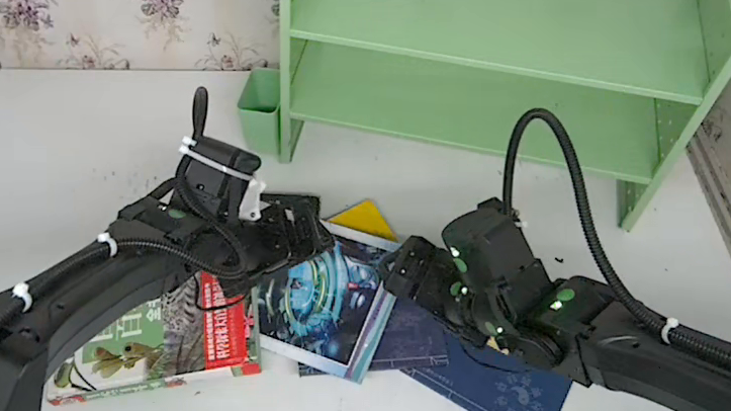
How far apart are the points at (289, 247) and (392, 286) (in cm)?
11.6
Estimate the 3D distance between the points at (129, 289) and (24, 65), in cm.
79.8
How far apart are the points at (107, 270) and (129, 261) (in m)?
0.023
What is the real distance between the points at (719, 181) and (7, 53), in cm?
117.4
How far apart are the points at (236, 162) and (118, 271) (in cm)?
19.0
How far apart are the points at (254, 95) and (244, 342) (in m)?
0.403
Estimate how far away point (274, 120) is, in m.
1.040
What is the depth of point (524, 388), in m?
0.885
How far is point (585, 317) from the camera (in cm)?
60.5
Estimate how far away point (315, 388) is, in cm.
88.1
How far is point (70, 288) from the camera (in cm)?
53.2
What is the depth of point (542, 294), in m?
0.667
